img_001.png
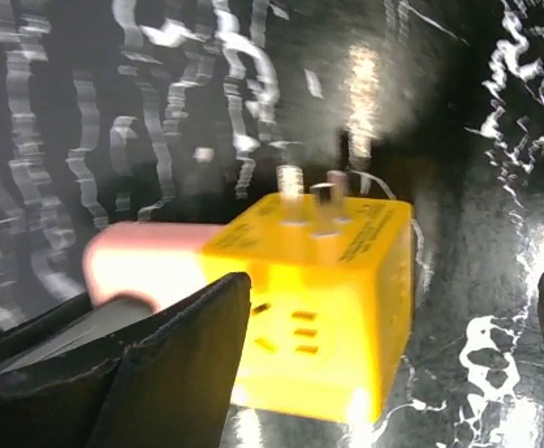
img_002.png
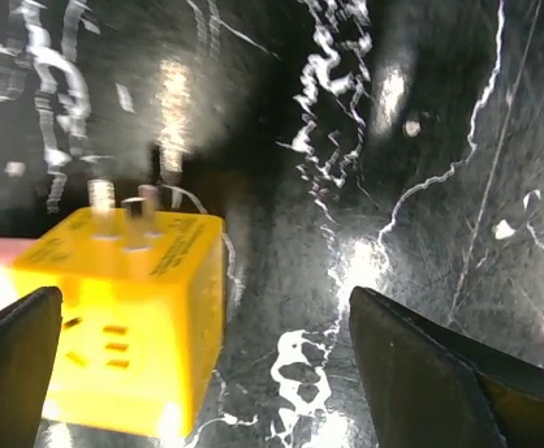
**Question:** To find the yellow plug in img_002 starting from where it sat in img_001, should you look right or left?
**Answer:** Left.

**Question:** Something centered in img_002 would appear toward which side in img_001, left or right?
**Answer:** Right.

